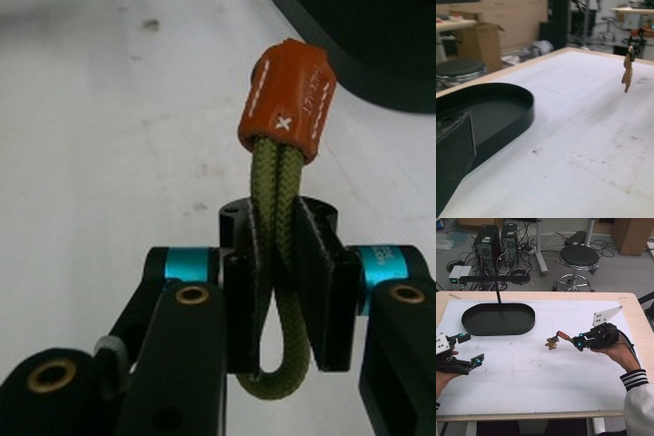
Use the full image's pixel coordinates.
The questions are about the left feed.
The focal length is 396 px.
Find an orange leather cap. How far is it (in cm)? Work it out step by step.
Location: (288, 102)
Edge pixels: (251, 89), (327, 109)
Apparent span = √((327 - 251)² + (109 - 89)²) = 79 px
True span ≈ 2.0 cm
Depth = focal length · true span / apparent span = 396 · 2.0 / 79 = 10.0 cm
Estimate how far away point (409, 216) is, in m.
0.24
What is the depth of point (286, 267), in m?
0.09
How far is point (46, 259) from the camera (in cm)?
25.0
